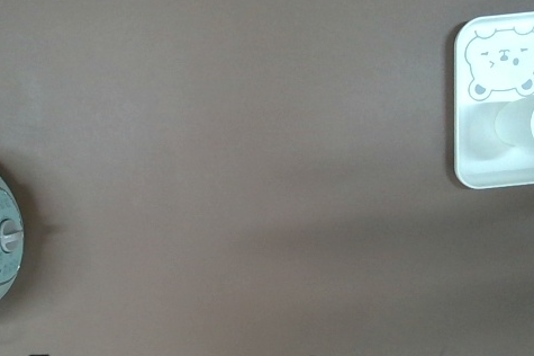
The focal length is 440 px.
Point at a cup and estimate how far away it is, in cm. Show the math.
Pixel: (530, 123)
Opposite edges: (528, 97), (528, 148)
Apparent size = 148 - 97 = 51 px
True size ≈ 6.0 cm
Depth = focal length * true size / apparent size = 440 * 6.0 / 51 = 51.8 cm
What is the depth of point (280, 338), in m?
0.632
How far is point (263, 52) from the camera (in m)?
0.569
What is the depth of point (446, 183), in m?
0.597
